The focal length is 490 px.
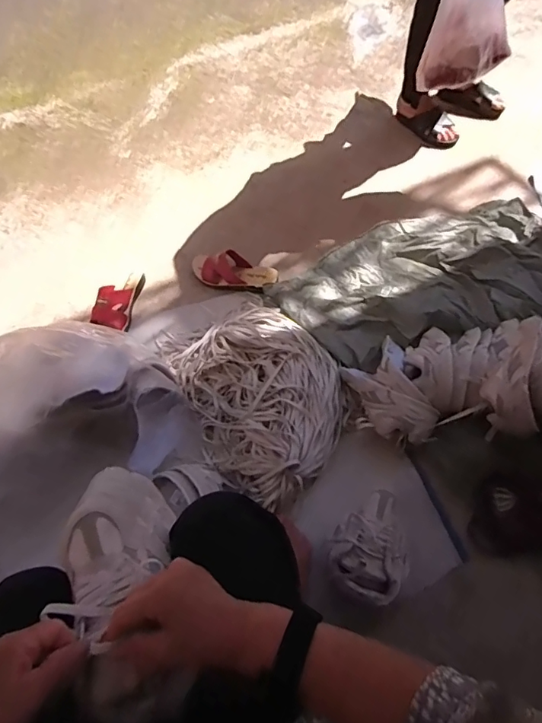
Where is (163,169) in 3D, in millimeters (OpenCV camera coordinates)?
(-327, -583, 1479)

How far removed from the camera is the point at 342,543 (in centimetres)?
81.8

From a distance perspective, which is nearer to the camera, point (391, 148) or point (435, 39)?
point (435, 39)

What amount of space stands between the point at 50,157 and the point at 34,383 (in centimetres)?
105.0

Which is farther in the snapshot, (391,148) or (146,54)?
(146,54)

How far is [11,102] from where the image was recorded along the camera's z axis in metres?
1.674

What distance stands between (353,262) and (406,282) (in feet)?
0.475

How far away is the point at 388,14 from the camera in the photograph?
1.914m

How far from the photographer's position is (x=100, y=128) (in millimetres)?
1586

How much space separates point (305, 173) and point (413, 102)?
398 mm

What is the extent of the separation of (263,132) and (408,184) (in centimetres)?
49.9

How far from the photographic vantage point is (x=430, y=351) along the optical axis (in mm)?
979

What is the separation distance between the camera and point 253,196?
1.387m

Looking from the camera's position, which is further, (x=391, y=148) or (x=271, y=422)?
(x=391, y=148)

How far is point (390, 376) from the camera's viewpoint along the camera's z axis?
0.941 meters

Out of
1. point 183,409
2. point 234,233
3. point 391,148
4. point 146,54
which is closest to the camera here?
point 183,409

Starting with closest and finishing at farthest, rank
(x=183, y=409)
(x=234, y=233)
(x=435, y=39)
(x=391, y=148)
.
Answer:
(x=183, y=409) → (x=435, y=39) → (x=234, y=233) → (x=391, y=148)

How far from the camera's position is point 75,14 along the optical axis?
6.602 feet

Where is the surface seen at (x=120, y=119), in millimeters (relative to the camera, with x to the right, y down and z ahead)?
(-496, -800, 1609)

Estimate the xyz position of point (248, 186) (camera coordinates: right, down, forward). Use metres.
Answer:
(-0.065, -0.511, 1.421)

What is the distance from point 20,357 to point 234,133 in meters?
1.087

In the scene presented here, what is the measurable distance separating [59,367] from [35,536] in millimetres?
330

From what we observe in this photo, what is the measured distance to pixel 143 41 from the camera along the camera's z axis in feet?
6.172
